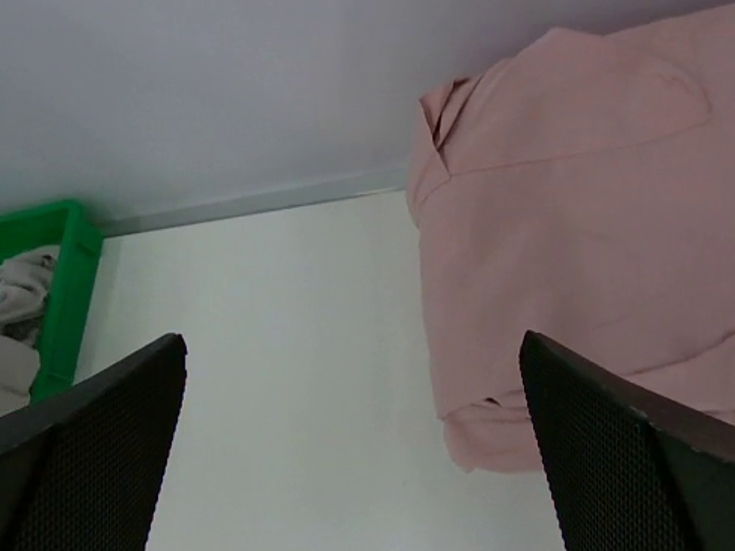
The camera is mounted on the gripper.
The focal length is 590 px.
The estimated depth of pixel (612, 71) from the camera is 0.380 meters.
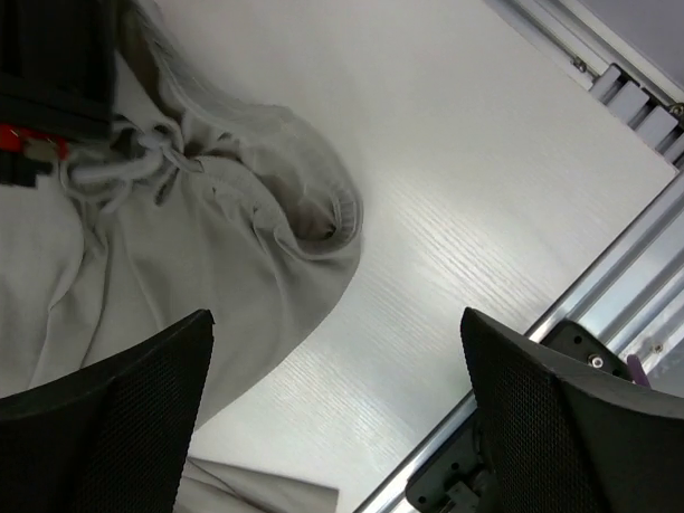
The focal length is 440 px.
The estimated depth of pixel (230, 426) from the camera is 0.370 meters.
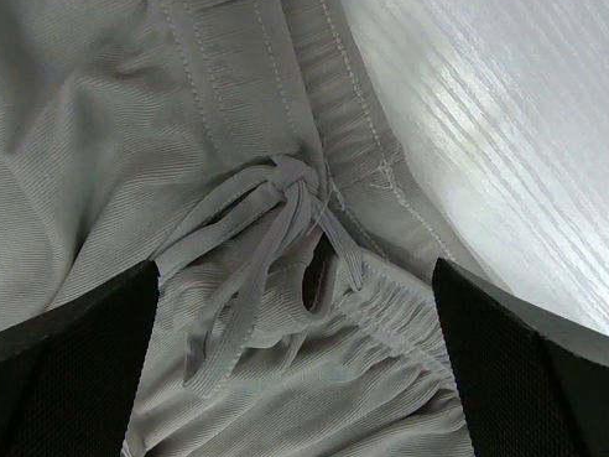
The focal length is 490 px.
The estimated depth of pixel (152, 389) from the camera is 0.217 meters.
